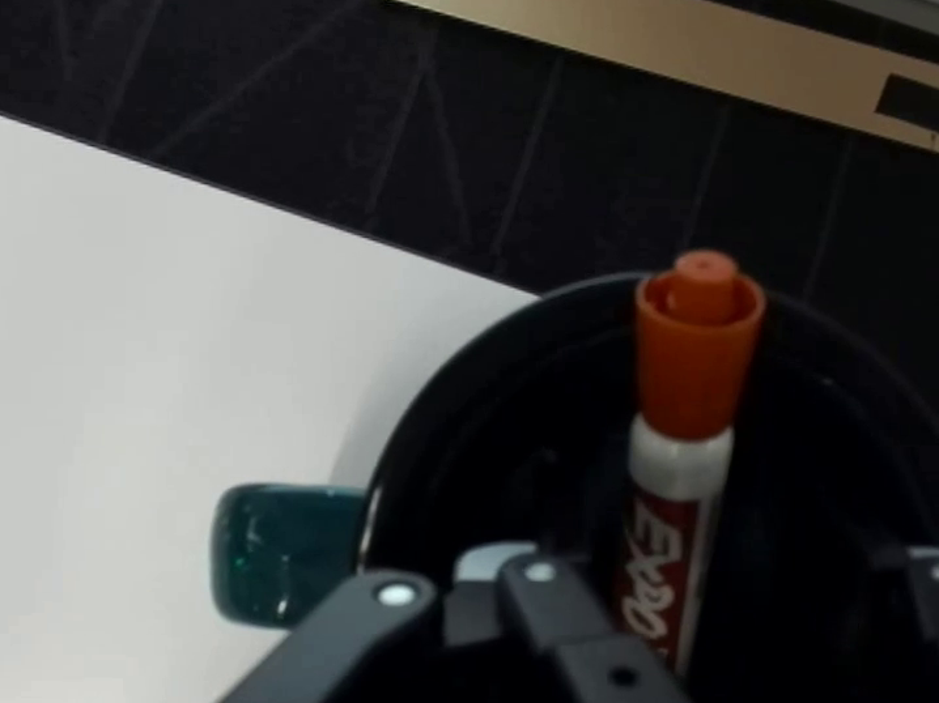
3.4 cm of clearance, enough for the smooth red cap at pixel (702, 298)? Return a boolean. -> true
Could you tell me how long the smooth red cap at pixel (702, 298) is in the real world in cm? Just the number. -> 3.0
What's the depth to the smooth red cap at pixel (702, 298) in cm? Just the number. -> 14.1
